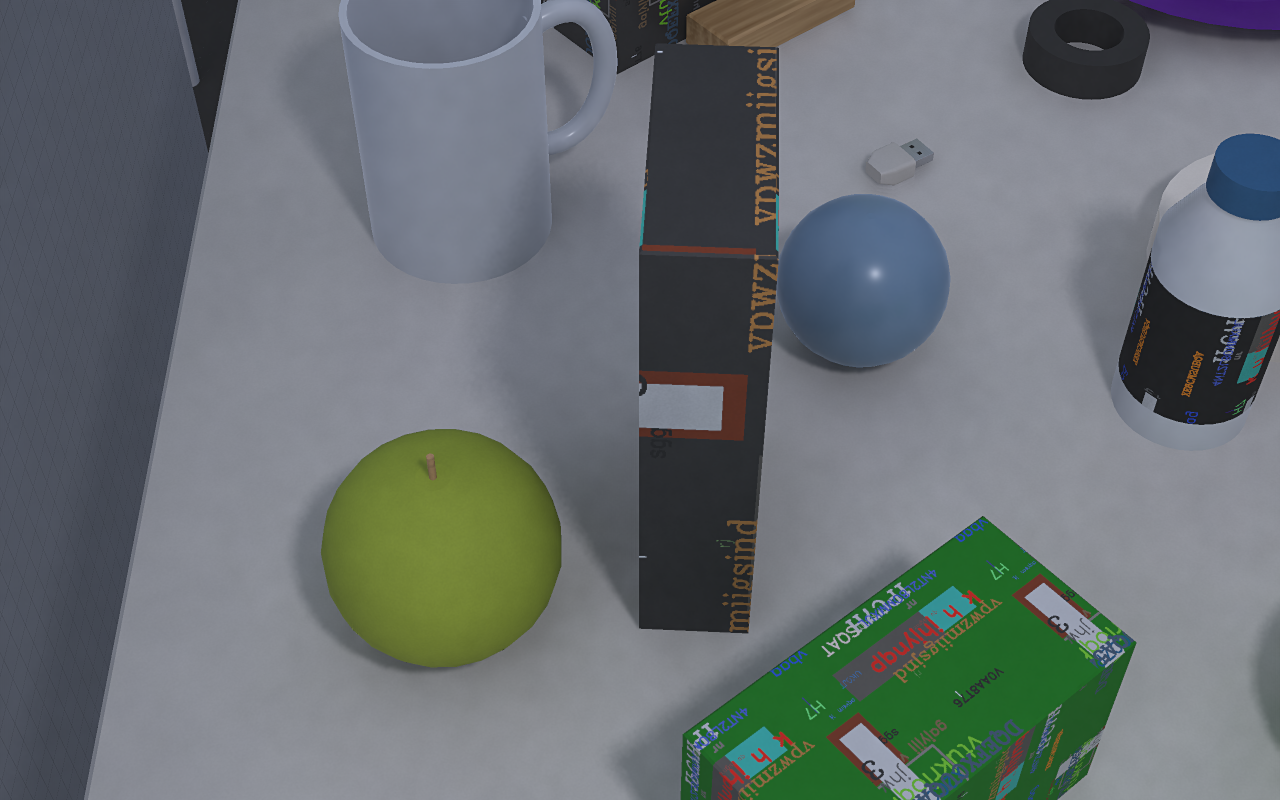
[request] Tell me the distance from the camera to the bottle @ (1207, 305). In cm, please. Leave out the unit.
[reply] 60.2
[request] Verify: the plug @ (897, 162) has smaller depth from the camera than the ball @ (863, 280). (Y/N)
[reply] N.
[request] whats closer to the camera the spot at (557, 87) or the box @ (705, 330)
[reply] box @ (705, 330)
